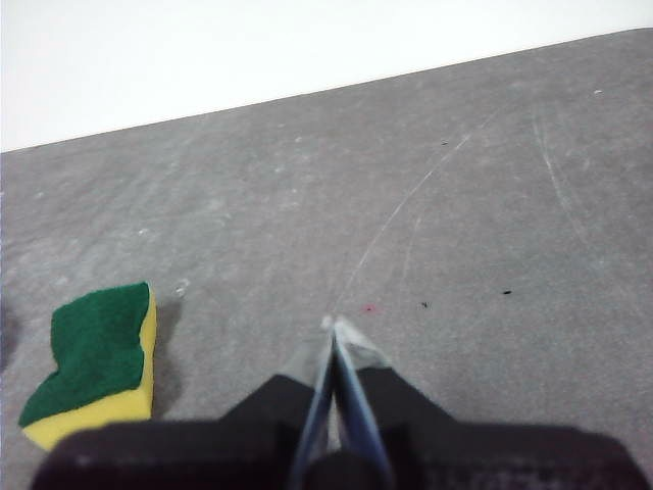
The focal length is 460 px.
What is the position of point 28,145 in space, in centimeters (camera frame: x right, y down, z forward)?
(-54.1, -17.3, 81.5)

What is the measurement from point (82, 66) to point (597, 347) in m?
0.806

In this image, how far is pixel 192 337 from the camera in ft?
1.067

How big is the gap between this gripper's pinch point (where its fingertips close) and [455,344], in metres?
0.162

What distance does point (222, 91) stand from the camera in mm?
758

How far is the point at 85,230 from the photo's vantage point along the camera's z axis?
497 millimetres

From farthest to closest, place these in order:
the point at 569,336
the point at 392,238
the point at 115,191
the point at 115,191, the point at 392,238, the point at 569,336

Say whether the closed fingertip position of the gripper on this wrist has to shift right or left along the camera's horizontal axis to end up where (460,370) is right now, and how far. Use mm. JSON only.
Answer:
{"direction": "right", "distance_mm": 71}

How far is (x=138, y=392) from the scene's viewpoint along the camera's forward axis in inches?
10.15

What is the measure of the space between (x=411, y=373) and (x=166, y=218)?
0.324 m

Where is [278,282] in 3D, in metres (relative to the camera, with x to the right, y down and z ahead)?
(-0.044, 0.030, 0.357)

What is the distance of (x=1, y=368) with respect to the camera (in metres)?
0.336

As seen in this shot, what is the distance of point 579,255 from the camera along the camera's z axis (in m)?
0.316

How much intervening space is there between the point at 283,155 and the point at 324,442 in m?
0.482

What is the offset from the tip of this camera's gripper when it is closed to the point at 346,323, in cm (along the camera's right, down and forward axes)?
(0.8, 2.7, 17.4)

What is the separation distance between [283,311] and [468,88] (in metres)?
0.456

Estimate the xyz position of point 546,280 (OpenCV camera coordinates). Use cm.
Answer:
(13.9, 2.4, 30.3)

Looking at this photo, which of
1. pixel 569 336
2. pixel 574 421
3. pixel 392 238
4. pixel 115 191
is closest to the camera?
pixel 574 421

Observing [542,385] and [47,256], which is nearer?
[542,385]

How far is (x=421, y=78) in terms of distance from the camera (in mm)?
707

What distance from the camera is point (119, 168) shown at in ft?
2.075

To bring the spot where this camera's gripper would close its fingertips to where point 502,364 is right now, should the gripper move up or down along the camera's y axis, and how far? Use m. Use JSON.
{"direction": "down", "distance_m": 0.042}

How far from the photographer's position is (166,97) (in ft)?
2.509

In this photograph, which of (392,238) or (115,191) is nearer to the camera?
(392,238)

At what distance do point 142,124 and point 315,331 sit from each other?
0.635 m

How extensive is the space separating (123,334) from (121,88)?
1.952 feet

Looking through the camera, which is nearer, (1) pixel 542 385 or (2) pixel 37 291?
(1) pixel 542 385
